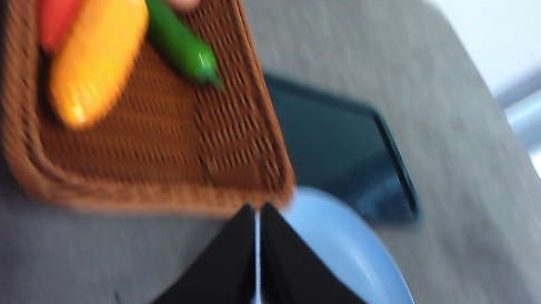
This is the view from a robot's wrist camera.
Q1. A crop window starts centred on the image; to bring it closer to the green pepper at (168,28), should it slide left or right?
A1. Left

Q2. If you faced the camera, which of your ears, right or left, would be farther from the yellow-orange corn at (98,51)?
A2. Left

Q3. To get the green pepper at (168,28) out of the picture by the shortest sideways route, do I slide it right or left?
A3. Left

